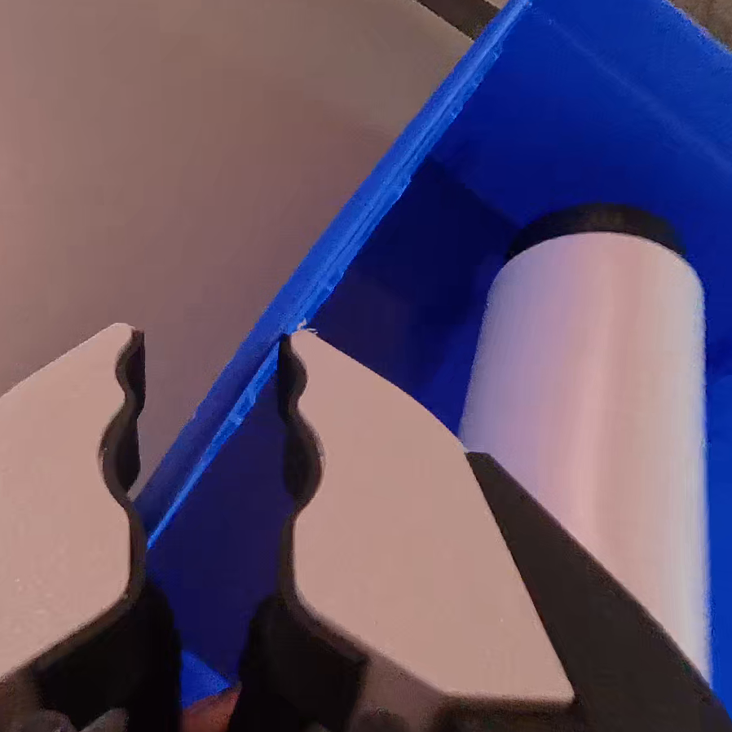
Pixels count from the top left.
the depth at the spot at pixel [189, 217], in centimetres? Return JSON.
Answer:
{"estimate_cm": 24.9}
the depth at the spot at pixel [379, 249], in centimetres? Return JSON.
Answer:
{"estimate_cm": 29.5}
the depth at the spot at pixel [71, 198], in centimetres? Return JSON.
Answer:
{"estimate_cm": 22.3}
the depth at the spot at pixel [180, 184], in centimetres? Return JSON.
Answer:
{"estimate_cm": 25.3}
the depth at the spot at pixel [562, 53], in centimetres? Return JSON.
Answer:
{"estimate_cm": 28.4}
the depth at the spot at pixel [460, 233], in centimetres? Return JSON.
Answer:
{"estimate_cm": 32.6}
